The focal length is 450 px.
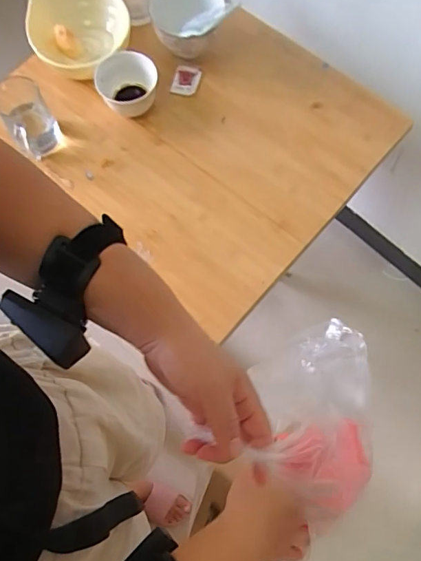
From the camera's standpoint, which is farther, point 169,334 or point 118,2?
point 118,2

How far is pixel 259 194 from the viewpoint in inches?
35.79

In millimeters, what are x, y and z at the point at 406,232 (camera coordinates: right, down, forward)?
(588, -116, 1432)

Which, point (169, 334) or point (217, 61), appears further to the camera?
point (217, 61)

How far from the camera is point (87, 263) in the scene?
13.49 inches

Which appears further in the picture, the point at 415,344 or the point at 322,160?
the point at 415,344

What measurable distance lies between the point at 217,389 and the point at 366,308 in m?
1.162

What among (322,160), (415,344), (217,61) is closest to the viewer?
(322,160)

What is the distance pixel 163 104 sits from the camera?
3.293 feet

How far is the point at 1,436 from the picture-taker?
1.050ft

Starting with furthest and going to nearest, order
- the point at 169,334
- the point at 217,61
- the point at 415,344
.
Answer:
the point at 415,344, the point at 217,61, the point at 169,334

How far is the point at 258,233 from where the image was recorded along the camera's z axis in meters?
0.869

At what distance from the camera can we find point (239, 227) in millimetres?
880

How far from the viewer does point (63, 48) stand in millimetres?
1030

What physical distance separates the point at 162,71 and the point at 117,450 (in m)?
0.794

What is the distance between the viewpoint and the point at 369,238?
151.5cm

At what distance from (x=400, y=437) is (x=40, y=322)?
1.174 m

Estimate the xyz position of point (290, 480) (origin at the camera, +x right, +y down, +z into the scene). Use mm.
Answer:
(75, 190, 391)

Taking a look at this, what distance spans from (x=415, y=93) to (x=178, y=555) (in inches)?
50.52

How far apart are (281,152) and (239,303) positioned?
311 mm

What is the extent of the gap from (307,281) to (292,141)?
571 mm

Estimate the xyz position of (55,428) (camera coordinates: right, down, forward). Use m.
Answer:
(-0.142, 0.138, 0.397)

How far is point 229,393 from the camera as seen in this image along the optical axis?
30.4 centimetres
